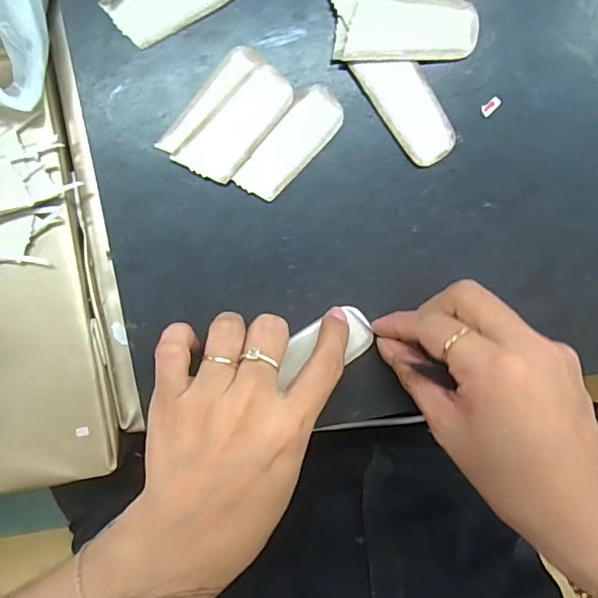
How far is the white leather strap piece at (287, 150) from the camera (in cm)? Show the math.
Edges: (332, 94), (250, 193)
True size ≈ 7.1 cm
Apparent size = sqrt((332 - 250)^2 + (193 - 94)^2) = 129 px
Focal length ≈ 500 px
Distance = focal length * true size / apparent size = 500 * 7.1 / 129 = 27.5 cm
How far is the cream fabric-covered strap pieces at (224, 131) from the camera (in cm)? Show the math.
Edges: (285, 78), (194, 172)
True size ≈ 7.3 cm
Apparent size = sqrt((285 - 194)^2 + (172 - 78)^2) = 131 px
Distance = focal length * true size / apparent size = 500 * 7.3 / 131 = 27.9 cm
